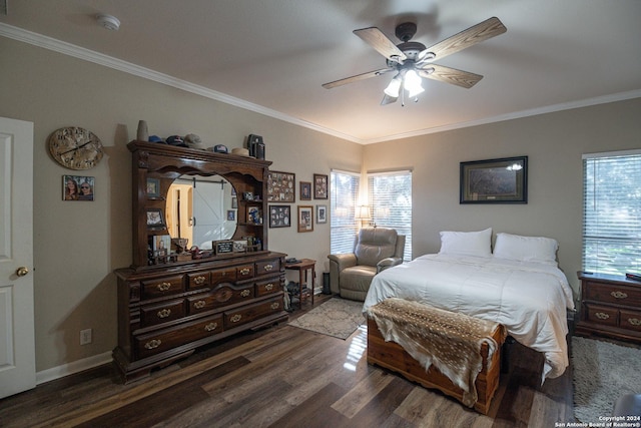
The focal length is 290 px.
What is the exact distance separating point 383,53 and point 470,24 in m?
0.70

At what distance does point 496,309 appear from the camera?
2.31m

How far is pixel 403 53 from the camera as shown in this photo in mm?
2086

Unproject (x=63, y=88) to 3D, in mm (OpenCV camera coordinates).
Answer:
(-2162, -1054, 2432)

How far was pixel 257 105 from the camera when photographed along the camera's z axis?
3.80 metres

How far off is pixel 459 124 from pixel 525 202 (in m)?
1.51

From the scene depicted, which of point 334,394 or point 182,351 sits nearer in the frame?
point 334,394

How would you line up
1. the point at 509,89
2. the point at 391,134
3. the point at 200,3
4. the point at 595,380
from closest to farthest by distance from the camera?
the point at 200,3 → the point at 595,380 → the point at 509,89 → the point at 391,134

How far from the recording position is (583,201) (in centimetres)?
364

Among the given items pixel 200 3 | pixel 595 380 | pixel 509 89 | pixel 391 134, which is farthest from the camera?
pixel 391 134

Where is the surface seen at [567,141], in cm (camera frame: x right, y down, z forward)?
(320, -93, 374)

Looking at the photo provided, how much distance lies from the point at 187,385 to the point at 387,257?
331 cm

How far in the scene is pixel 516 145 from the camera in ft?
13.5

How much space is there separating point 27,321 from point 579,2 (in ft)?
14.8

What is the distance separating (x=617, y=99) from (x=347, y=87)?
10.6 ft

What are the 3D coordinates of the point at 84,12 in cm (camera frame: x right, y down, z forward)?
(-164, -140, 201)

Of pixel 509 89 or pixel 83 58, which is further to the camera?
pixel 509 89

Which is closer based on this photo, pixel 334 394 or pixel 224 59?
pixel 334 394

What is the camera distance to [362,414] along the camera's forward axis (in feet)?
6.54

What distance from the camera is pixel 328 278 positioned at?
4.77 m

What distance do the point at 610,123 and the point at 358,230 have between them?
12.6 feet

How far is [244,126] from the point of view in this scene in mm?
3744

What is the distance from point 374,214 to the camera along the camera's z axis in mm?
5664
